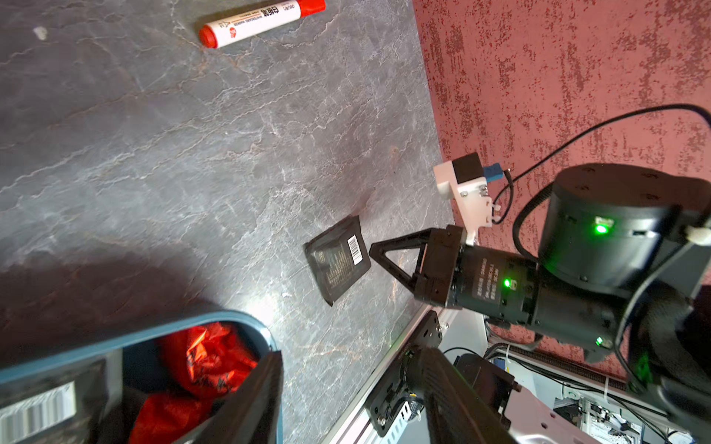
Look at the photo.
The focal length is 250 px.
How far must you still advance to be level with the red-and-white marker located at [220, 33]? (in centimetres)
18.8 centimeters
The red-and-white marker located at [220, 33] relative to the end effector axis, up/down, as seen from the wrist camera? (in centimetres)
12.5 centimeters up
How far sideways must you move the gripper to be aligned with the red-and-white marker located at [220, 33]? (in centimetres)
10.9 centimeters left
